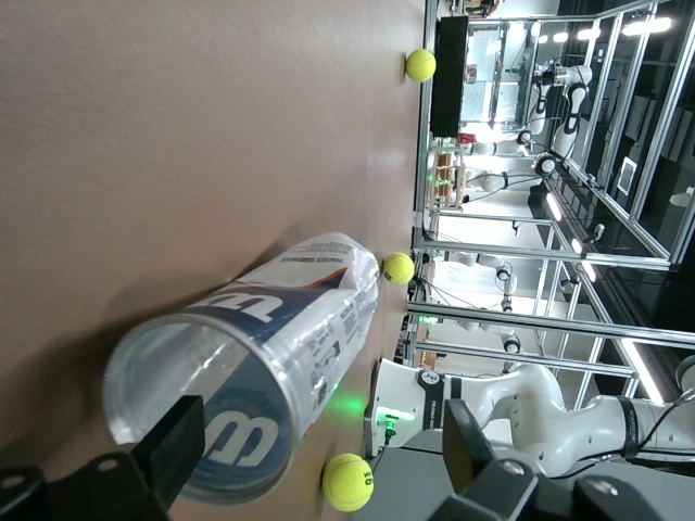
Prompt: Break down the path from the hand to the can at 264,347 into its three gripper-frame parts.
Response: 0.020 metres left, 0.035 metres up and 0.016 metres back

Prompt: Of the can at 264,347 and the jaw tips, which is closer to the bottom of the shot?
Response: the jaw tips

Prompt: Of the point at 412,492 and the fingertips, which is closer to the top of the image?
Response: the fingertips

